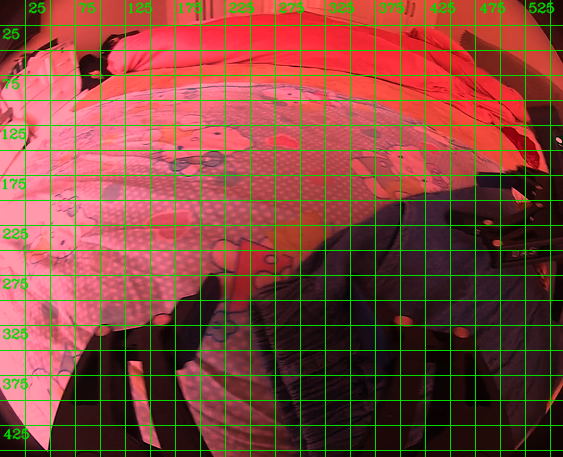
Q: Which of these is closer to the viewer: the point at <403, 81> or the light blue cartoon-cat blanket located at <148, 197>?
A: light blue cartoon-cat blanket located at <148, 197>
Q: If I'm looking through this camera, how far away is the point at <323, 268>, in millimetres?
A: 109
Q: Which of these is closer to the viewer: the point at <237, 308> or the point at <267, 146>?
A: point at <237, 308>
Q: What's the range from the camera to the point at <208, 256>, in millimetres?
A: 133
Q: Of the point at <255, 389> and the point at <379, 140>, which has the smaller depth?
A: point at <255, 389>
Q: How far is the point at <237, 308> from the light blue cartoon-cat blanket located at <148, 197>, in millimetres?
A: 117
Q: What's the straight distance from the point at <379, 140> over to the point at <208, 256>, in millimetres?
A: 230
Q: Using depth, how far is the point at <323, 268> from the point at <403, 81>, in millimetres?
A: 653
